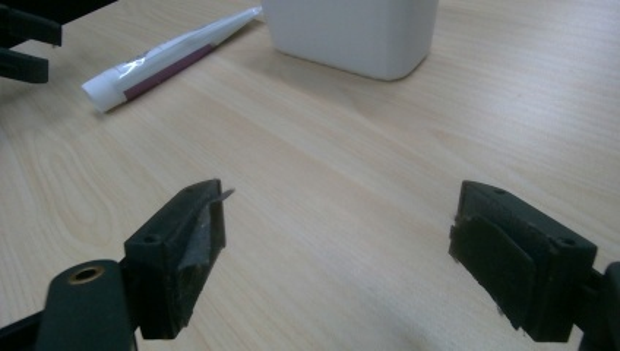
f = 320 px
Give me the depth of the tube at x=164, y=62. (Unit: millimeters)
297mm or so.

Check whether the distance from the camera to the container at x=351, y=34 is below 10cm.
No

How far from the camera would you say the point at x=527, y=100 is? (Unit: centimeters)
Its depth is about 22.0cm.

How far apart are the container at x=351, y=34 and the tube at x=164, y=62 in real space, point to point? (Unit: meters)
0.177m

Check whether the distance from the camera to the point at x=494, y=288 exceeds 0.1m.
No

